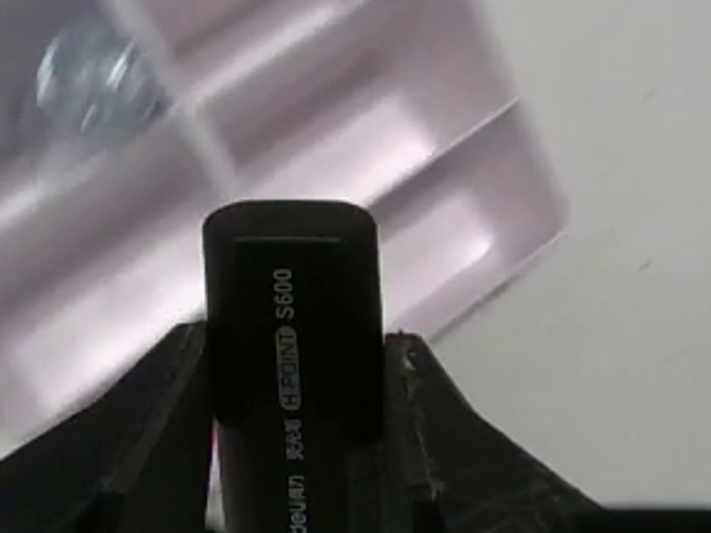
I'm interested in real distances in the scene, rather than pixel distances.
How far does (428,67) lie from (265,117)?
64 millimetres

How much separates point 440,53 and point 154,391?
246mm

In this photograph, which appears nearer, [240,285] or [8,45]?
[240,285]

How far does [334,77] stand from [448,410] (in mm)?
293

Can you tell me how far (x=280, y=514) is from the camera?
142mm

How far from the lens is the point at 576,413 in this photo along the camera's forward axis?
406 millimetres

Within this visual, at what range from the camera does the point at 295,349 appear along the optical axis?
0.438 ft

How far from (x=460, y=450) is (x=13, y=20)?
209 millimetres

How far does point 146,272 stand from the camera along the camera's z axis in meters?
0.372

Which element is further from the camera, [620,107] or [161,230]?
[620,107]

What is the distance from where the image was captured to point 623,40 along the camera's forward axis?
1.384ft

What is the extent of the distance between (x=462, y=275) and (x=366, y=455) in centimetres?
25.9

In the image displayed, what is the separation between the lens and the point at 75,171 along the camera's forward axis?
0.881 feet

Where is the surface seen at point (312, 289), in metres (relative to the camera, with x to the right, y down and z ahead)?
(-0.006, 0.003, 0.130)

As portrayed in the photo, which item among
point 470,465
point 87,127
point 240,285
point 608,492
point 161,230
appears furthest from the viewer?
point 608,492

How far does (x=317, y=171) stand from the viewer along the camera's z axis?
38.7 cm

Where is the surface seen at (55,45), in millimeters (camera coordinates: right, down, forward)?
(-77, -57, 247)

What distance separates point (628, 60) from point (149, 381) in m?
0.352

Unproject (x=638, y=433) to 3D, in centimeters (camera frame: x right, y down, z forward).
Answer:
(11.8, 7.0, 41.0)

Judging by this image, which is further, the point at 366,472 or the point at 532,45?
the point at 532,45

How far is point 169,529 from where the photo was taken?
0.101 metres

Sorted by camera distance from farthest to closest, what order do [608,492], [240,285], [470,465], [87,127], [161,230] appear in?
1. [608,492]
2. [161,230]
3. [87,127]
4. [240,285]
5. [470,465]

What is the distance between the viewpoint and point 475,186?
0.396m
